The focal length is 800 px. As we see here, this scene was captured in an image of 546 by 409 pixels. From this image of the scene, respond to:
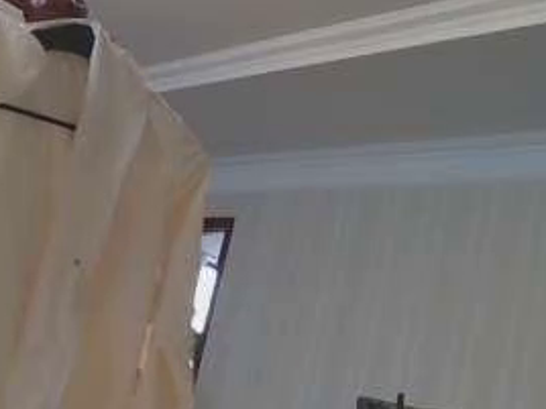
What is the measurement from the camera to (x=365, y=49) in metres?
3.37

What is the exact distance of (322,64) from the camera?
3524 millimetres

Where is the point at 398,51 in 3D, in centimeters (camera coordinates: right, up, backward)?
(48.0, 60.3, -331.9)

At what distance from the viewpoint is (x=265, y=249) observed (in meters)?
4.63

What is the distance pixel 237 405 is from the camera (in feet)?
14.22

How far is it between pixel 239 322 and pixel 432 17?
6.804 ft

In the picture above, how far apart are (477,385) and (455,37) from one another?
1.50m

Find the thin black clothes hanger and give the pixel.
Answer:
[70,39]

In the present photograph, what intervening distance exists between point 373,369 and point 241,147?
4.973 ft

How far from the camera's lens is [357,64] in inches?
136.95

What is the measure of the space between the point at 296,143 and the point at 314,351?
114.3cm

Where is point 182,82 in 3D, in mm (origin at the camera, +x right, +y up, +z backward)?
(-462, 615, -4034)

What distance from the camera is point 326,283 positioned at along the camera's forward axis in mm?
4296

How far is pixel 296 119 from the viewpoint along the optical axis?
163.84 inches

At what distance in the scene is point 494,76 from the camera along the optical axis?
3.38 m
